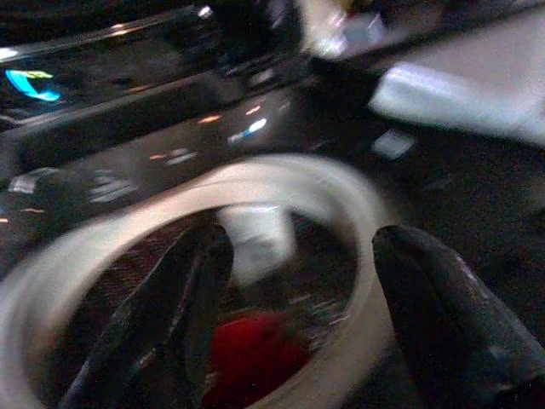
washer drum (x, y): [358, 221]
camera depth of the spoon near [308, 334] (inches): Spoon not visible.
